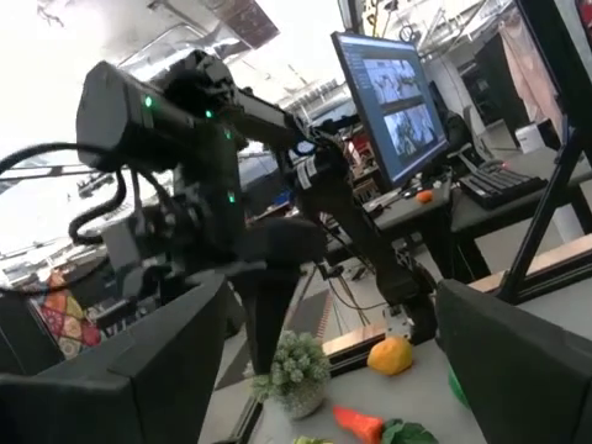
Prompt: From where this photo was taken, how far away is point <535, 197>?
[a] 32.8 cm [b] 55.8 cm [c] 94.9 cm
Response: c

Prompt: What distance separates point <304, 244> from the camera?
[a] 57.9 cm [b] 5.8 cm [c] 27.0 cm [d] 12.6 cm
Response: c

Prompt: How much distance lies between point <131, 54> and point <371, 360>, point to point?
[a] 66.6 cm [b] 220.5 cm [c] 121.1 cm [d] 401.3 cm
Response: d

